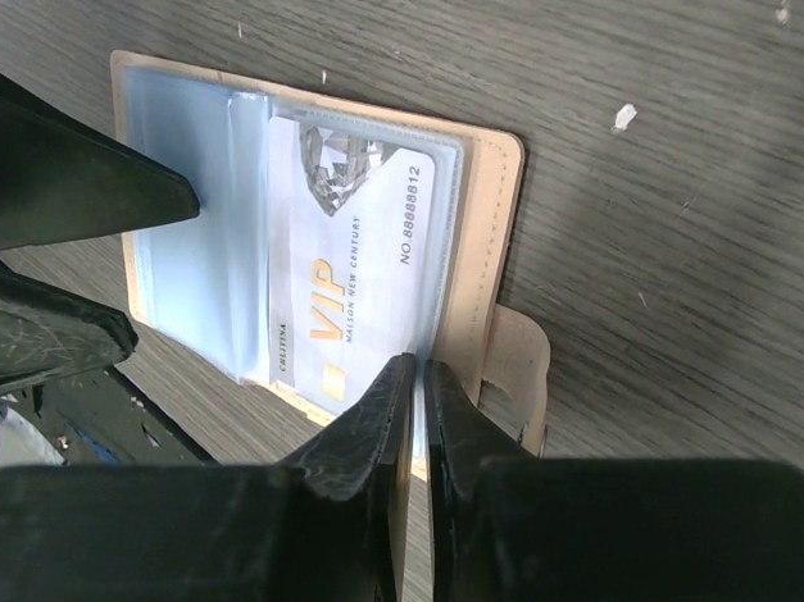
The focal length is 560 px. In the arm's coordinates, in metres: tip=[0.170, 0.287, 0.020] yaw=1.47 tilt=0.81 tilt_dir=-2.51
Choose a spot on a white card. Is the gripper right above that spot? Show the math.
White card: at (349, 182)
Going straight down, the gripper lands at: (432, 361)
Gap right in the picture: about -0.021 m
Gap up in the picture: about 0.049 m
Picture right, in the arm's axes = (cos(yaw), sin(yaw)) = (cos(1.47), sin(1.47)) = (0.101, 0.995)
Picture up, in the arm's axes = (-sin(yaw), cos(yaw)) = (-0.995, 0.101)
Move = gap right * picture right + gap up * picture up = -0.021 * (0.101, 0.995) + 0.049 * (-0.995, 0.101) = (-0.051, -0.016) m
Goal = tip + move = (0.170, 0.287) + (-0.051, -0.016) = (0.119, 0.271) m
Distance to move = sqrt((-0.051)^2 + (-0.016)^2) = 0.053 m
Lined up (within 0.02 m)? 0.053 >= 0.02, so no
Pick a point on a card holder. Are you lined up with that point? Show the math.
Card holder: at (232, 108)
Going straight down, the gripper lands at: (432, 361)
Gap right in the picture: about -0.066 m
Gap up in the picture: about 0.068 m
Picture right, in the arm's axes = (cos(yaw), sin(yaw)) = (cos(1.47), sin(1.47)) = (0.101, 0.995)
Picture up, in the arm's axes = (-sin(yaw), cos(yaw)) = (-0.995, 0.101)
Move = gap right * picture right + gap up * picture up = -0.066 * (0.101, 0.995) + 0.068 * (-0.995, 0.101) = (-0.074, -0.059) m
Goal = tip + move = (0.170, 0.287) + (-0.074, -0.059) = (0.096, 0.228) m
Distance to move = sqrt((-0.074)^2 + (-0.059)^2) = 0.095 m
Lined up (within 0.02 m)? 0.095 >= 0.02, so no
